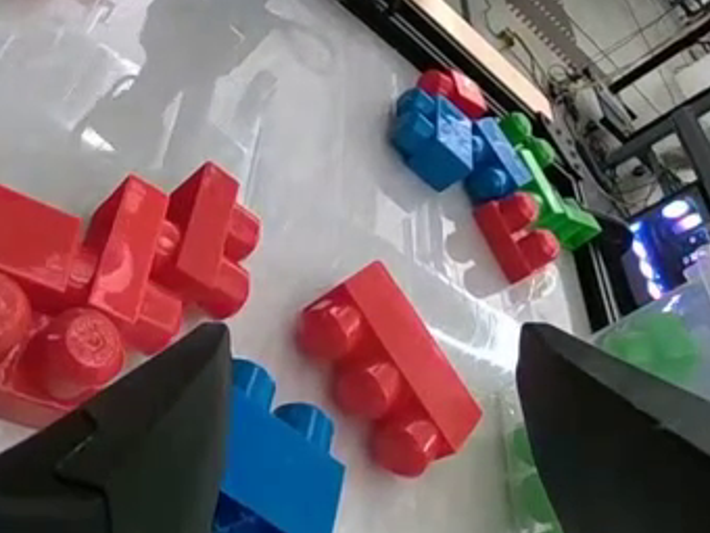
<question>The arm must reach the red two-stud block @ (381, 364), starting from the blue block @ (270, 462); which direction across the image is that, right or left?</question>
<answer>right</answer>
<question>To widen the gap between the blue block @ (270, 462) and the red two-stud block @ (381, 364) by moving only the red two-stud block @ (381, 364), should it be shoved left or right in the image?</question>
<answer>right</answer>
